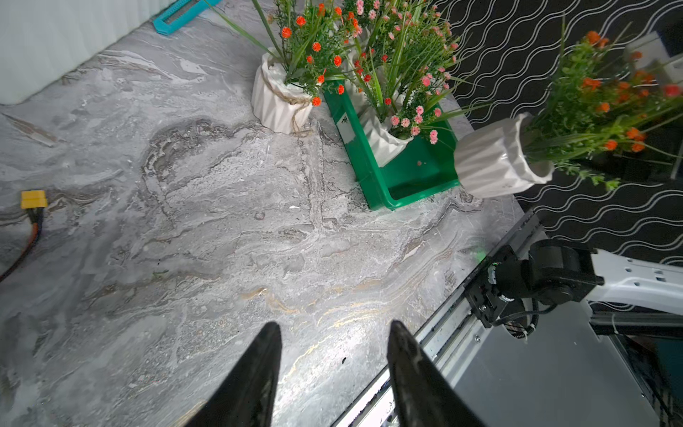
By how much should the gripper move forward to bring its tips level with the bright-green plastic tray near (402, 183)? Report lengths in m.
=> ~0.366 m
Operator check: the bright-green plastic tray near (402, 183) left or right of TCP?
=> right
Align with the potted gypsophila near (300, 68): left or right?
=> left
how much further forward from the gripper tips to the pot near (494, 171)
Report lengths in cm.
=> ~22.0 cm
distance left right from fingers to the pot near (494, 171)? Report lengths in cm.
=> right by 19.9 cm
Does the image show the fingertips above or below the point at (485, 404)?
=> above
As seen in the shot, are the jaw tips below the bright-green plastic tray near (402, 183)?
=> yes
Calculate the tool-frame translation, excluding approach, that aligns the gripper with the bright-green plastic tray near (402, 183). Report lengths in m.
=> right by 0.128 m, down by 0.090 m
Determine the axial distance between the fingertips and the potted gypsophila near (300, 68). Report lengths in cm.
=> ~27.5 cm
